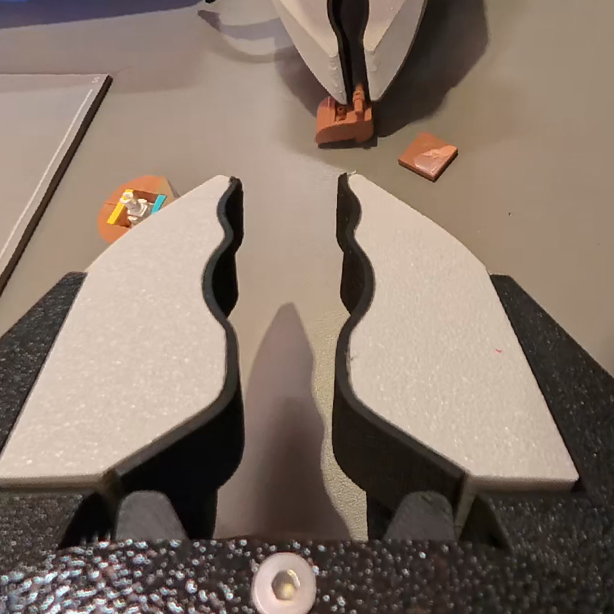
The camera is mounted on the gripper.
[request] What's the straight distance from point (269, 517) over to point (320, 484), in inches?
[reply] Around 0.7 inches.
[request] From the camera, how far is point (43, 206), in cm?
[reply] Around 22.1 centimetres.
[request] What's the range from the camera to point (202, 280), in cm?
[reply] Around 9.2 centimetres.
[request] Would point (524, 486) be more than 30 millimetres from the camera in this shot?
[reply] Yep.
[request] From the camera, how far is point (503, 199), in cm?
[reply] Around 18.4 centimetres.
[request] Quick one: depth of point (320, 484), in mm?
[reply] Around 162 millimetres.
